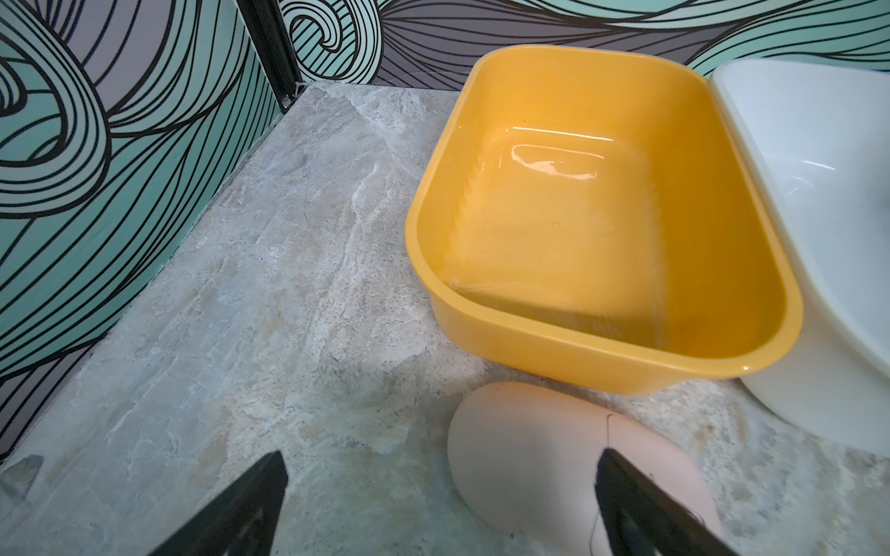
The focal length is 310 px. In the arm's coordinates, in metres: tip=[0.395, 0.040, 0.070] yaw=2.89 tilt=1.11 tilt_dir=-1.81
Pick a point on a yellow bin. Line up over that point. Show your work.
Yellow bin: at (598, 255)
Going straight down, the gripper lands at: (444, 484)
Gap right in the image ≈ 0.106 m
Gap up in the image ≈ 0.122 m
Image right, in the arm's axes = (cos(yaw), sin(yaw)) = (cos(2.89), sin(2.89)) = (-0.969, 0.249)
Image up, in the arm's axes = (-sin(yaw), cos(yaw)) = (-0.249, -0.969)
Move = gap right · image right + gap up · image up = 0.106 · (-0.969, 0.249) + 0.122 · (-0.249, -0.969) = (-0.133, -0.092) m
New position = tip + move = (0.395, 0.040) + (-0.133, -0.092) = (0.262, -0.052) m
Distance to move = √((-0.133)² + (-0.092)²) = 0.162 m
Lined up already (within 0.02 m)? 0.162 ≥ 0.02, so no
